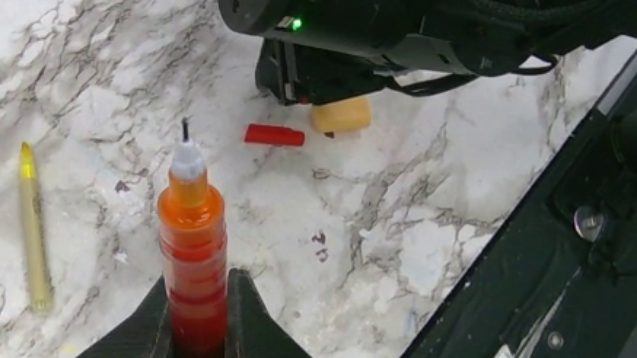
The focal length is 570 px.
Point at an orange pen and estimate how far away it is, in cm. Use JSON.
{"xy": [193, 232], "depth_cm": 7.8}
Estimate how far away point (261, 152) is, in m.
0.396
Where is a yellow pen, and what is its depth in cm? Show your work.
Location: (31, 208)
Edge pixels: (24, 143), (42, 311)
Size in pixels = sqrt((42 - 24)^2 + (311 - 143)^2) = 169 px
Physical size ≈ 10.5 cm
Depth = focal length * physical size / size in pixels = 570 * 10.5 / 169 = 35.4 cm
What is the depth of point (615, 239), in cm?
43.6
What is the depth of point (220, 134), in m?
0.392
